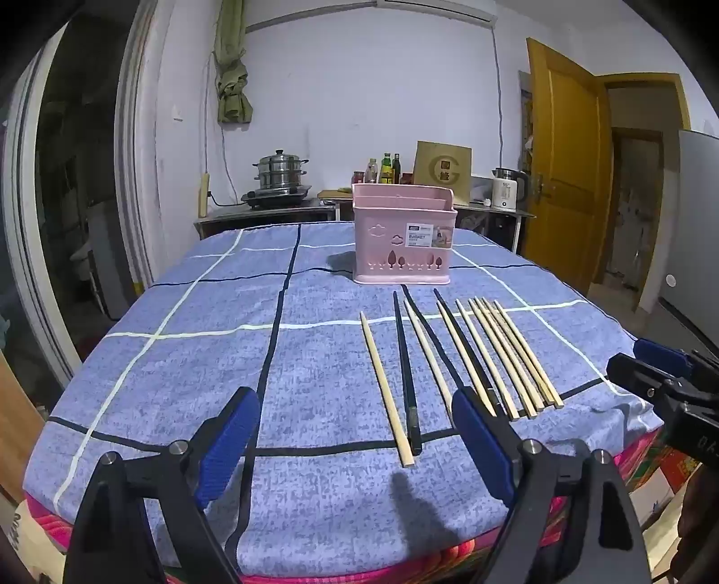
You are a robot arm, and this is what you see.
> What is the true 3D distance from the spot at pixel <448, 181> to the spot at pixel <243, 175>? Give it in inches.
The actual distance between the spot at pixel <448, 181> and the spot at pixel <243, 175> is close to 50.3 inches.
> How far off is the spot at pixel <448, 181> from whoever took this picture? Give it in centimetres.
Along the camera's viewing axis, the spot at pixel <448, 181> is 121.0 centimetres out.
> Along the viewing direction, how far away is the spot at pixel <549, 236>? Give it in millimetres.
The depth of the spot at pixel <549, 236> is 1392 millimetres.
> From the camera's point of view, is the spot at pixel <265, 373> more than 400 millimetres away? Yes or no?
No
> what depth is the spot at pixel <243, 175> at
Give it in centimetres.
Along the camera's viewing axis, the spot at pixel <243, 175> is 155.4 centimetres out.
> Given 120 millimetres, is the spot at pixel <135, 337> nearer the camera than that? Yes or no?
No
